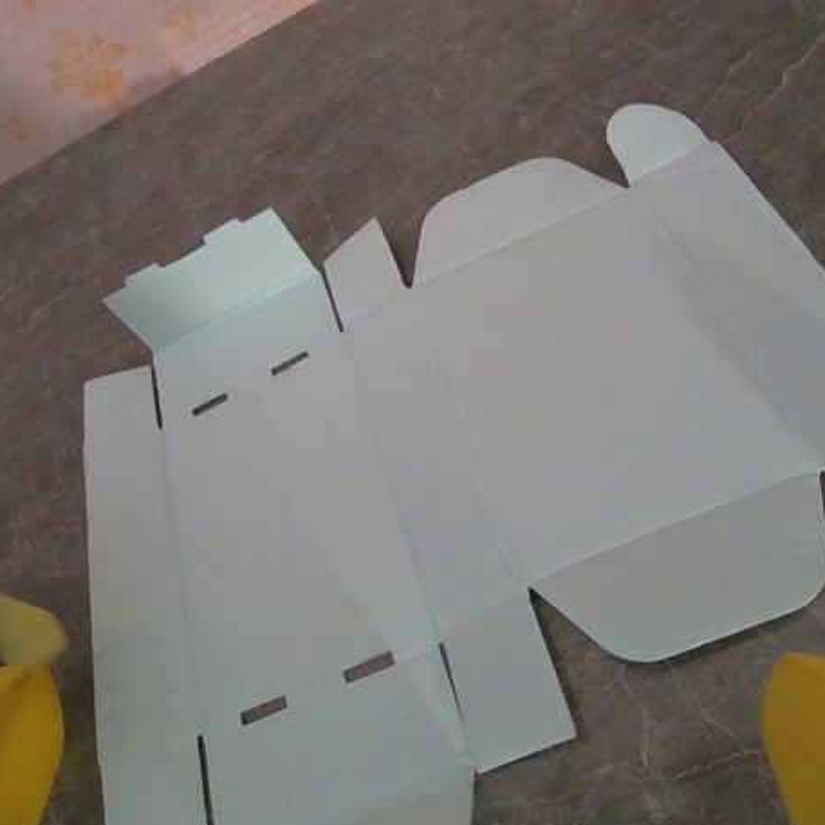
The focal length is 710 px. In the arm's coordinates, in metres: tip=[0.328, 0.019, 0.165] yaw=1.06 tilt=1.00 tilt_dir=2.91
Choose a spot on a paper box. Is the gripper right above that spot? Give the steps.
Paper box: at (616, 380)
Spot straight below the gripper: (599, 751)
Offset right in the image ≈ 0.023 m
Offset up in the image ≈ 0.126 m
Image right, in the arm's axes = (cos(yaw), sin(yaw)) = (cos(1.06), sin(1.06)) = (0.489, 0.872)
Image up, in the arm's axes = (-sin(yaw), cos(yaw)) = (-0.872, 0.489)
Move = offset right × image right + offset up × image up = 0.023 × (0.489, 0.872) + 0.126 × (-0.872, 0.489) = (-0.099, 0.082) m
New position = tip + move = (0.328, 0.019) + (-0.099, 0.082) = (0.229, 0.101) m
Distance to move = √((-0.099)² + 0.082²) = 0.129 m
Lined up (within 0.02 m)? 0.129 ≥ 0.02, so no
